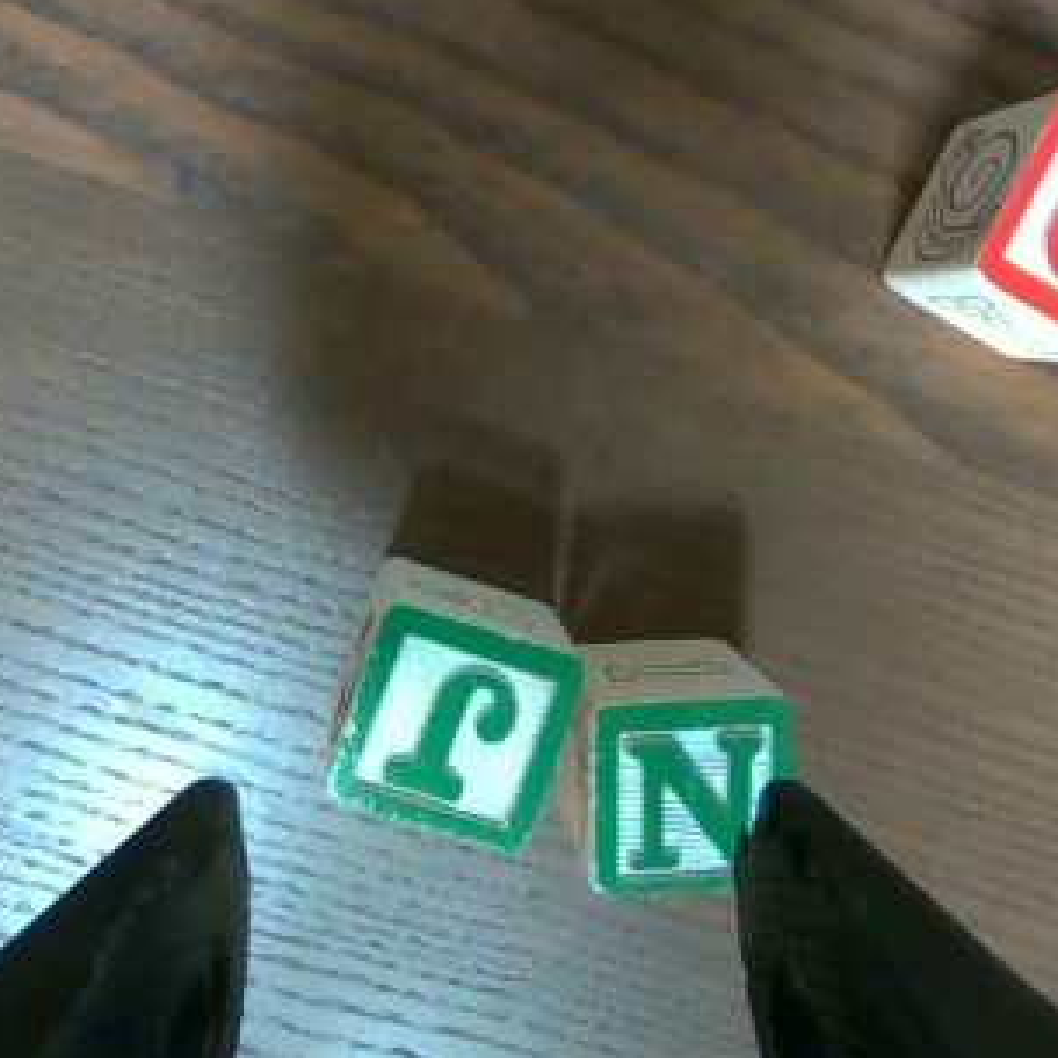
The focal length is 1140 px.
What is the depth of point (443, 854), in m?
0.191
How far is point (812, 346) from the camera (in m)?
0.189
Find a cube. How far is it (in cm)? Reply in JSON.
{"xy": [457, 704], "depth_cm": 15.7}
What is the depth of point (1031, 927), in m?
0.204
